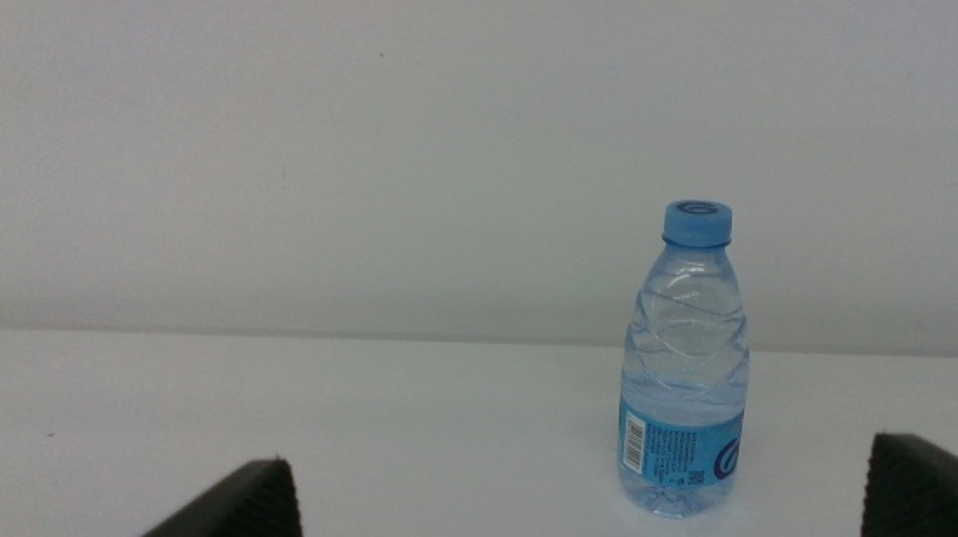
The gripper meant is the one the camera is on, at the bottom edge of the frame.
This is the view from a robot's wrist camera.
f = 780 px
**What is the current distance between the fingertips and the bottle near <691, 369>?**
25.8 cm

